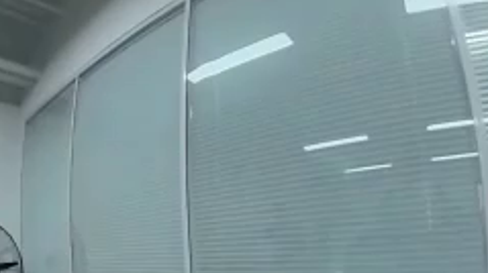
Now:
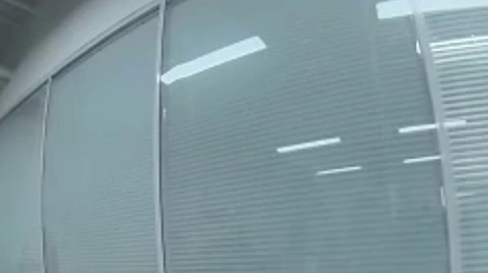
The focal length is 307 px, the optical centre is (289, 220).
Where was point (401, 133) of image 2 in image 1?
[430, 130]
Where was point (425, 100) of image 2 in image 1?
[461, 94]
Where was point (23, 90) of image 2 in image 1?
[51, 89]
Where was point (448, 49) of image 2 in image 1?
[483, 40]
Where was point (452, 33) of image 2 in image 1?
[485, 24]
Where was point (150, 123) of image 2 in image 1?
[176, 120]
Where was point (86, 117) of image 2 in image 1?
[113, 115]
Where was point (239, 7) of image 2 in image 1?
[265, 2]
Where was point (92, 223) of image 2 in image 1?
[119, 220]
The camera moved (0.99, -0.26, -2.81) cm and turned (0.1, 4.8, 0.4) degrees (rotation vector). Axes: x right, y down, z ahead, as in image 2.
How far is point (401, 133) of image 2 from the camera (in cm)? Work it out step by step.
Match in image 1: (430, 130)
Lens distortion: too large to triangulate
Depth by eye ~ 90.3 cm
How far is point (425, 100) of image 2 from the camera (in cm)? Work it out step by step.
Match in image 1: (461, 94)
Lens distortion: too large to triangulate
Depth by eye ~ 87.5 cm
